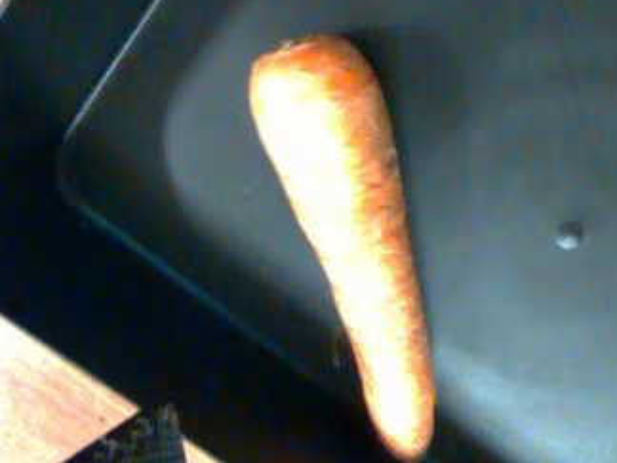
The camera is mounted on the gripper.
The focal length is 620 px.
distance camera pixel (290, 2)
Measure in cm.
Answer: 16.0 centimetres.
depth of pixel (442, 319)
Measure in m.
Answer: 0.179 metres.
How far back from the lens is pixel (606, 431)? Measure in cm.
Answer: 18.2 centimetres.
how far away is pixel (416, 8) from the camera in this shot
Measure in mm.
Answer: 154 millimetres.
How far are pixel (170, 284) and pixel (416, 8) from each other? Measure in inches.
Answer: 4.1 inches.
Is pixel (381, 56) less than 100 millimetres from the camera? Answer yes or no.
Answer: No.
